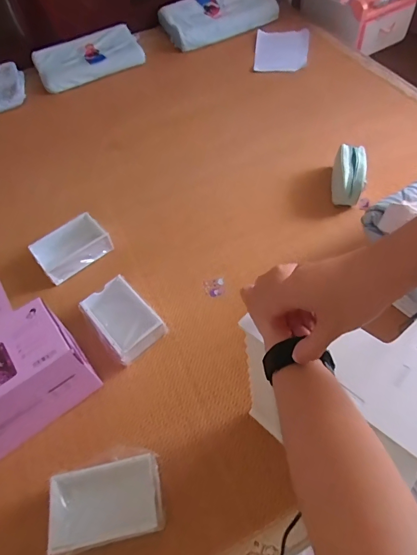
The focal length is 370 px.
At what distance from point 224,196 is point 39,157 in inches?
25.73

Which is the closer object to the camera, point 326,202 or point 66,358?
point 66,358

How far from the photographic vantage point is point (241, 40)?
5.042ft

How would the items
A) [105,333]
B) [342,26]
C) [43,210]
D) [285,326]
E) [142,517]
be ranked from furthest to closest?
1. [342,26]
2. [43,210]
3. [105,333]
4. [142,517]
5. [285,326]

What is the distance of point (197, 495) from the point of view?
0.68 m

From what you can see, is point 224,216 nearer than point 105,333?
No

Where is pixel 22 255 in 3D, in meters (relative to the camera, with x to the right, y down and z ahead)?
(-0.530, -0.064, 1.048)

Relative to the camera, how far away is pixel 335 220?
1017 mm

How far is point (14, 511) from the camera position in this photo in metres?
0.71

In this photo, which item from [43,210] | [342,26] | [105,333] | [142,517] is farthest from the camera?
[342,26]

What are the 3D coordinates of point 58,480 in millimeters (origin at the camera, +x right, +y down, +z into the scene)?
(-269, 363, 657)

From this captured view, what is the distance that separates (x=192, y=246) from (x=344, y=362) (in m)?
0.66

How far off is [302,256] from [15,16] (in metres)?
1.59

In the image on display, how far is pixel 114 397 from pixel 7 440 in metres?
0.21

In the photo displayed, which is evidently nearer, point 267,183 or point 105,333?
point 105,333

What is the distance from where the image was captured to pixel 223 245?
3.341 feet

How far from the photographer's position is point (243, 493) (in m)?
0.68

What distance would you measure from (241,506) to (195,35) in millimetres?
1672

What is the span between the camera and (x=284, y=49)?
1480 millimetres

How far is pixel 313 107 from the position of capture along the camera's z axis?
1271 mm

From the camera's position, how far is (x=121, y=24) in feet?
5.23

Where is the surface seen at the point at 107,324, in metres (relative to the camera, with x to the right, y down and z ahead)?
(-0.232, 0.107, 0.839)

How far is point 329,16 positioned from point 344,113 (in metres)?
0.61
